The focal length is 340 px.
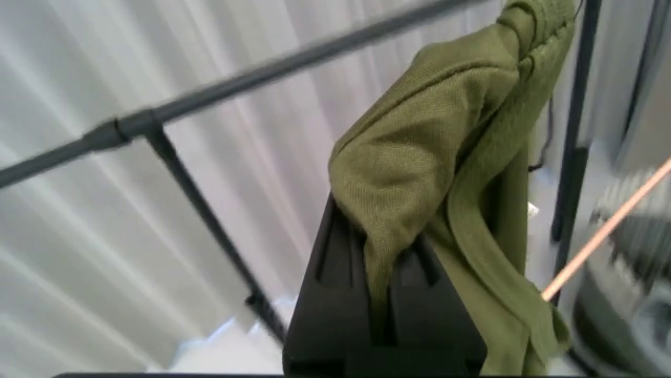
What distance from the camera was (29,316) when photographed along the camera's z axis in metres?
1.070

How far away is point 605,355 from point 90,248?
1.596 meters

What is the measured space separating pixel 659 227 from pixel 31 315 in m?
2.016

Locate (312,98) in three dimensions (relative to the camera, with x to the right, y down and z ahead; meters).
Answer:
(-0.067, -0.309, 1.122)

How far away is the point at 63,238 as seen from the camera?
1.029 m

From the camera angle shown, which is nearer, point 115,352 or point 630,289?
point 630,289

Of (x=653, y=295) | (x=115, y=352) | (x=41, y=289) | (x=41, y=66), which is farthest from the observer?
(x=115, y=352)

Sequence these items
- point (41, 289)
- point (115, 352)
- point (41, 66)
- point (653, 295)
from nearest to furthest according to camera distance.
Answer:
1. point (653, 295)
2. point (41, 66)
3. point (41, 289)
4. point (115, 352)

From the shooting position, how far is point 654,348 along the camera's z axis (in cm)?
67.7

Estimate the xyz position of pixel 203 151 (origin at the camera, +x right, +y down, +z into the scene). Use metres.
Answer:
(-0.413, -0.127, 1.081)

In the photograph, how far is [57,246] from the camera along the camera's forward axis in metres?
1.027

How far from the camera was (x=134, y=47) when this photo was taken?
34.60 inches

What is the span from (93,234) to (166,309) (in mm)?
419

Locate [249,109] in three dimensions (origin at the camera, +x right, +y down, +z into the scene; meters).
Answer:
(-0.265, -0.257, 1.065)

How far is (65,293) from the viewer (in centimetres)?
108.3

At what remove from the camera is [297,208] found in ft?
4.275

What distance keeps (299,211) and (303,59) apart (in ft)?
2.995

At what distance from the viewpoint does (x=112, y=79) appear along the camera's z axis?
891mm

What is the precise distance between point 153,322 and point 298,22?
121.9 centimetres

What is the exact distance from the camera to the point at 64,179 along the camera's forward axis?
0.949 metres

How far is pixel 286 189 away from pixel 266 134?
8.68 inches

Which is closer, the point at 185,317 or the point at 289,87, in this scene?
the point at 289,87

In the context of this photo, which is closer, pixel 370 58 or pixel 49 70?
pixel 49 70
